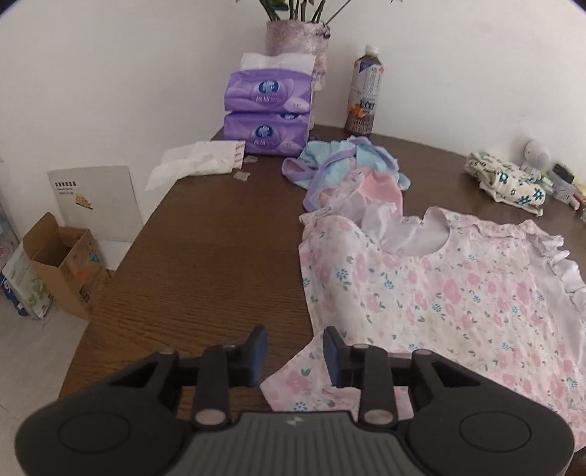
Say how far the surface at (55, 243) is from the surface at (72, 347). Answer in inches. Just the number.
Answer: 17
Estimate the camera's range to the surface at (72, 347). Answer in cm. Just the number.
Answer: 86
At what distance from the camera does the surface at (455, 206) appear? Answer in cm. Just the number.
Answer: 41
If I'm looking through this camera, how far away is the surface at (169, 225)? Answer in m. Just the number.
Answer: 0.31
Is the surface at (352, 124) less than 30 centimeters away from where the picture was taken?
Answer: Nope
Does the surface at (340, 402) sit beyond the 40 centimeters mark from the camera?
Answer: Nope
